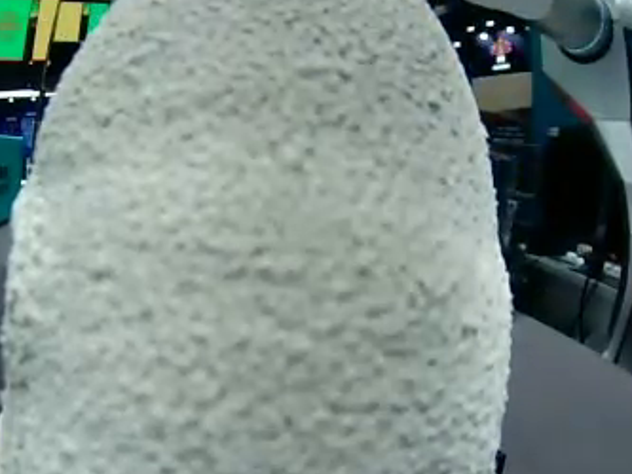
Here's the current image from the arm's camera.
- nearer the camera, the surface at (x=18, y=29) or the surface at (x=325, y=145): The surface at (x=325, y=145).
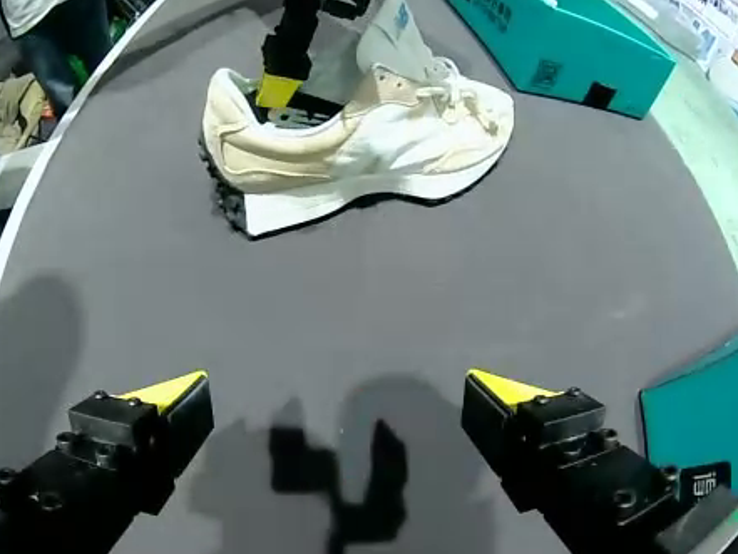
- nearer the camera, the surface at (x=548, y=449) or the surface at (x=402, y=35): The surface at (x=548, y=449).
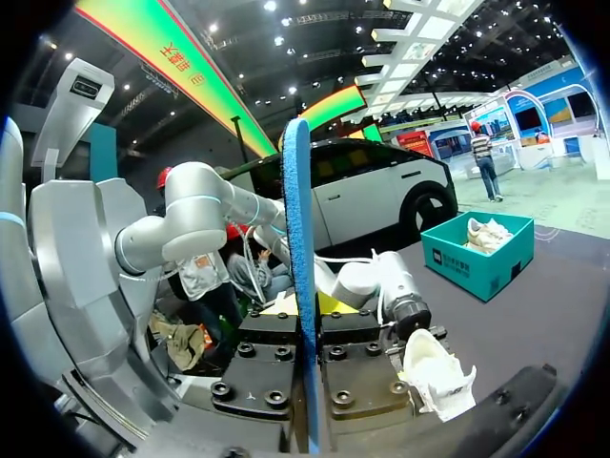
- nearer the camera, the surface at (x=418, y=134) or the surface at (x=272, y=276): The surface at (x=272, y=276).
